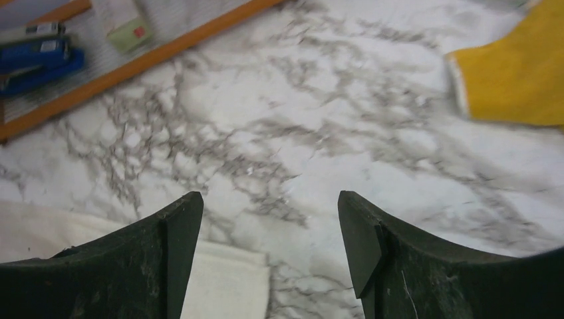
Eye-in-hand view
Is the mustard-yellow cloth towel near (508, 72) less than 40 centimetres from where the fingers end?
Yes

How far is it, along the gripper's heading, from the fingertips to the cream-white towel near (42, 230)?
Something like 8.7 centimetres.

How should I move, left or right, to get my gripper in line with the cream-white towel near (42, 230)?
Hmm, left.

